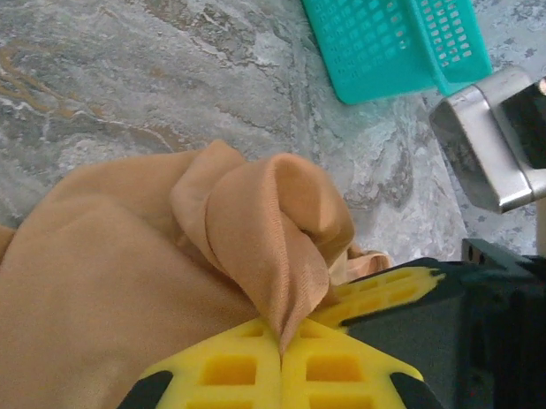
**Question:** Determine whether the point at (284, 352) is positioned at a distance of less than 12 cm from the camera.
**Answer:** yes

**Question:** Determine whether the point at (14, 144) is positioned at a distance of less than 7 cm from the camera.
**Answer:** no

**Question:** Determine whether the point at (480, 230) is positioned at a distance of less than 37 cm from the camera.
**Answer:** no

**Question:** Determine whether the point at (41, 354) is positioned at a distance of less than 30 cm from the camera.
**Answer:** yes

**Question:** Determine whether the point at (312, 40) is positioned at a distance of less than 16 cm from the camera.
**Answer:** no

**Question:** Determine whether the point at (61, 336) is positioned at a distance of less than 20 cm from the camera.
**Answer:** yes

